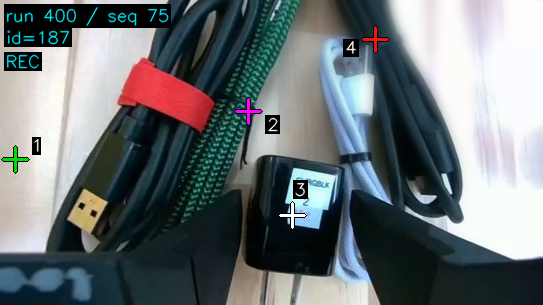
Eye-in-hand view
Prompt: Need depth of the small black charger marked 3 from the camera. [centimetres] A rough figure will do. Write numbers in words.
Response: nine centimetres

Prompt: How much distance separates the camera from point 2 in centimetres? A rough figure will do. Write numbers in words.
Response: eleven centimetres

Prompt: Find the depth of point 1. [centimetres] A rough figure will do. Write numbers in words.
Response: ten centimetres

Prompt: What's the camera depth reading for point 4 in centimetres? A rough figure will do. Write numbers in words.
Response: twelve centimetres

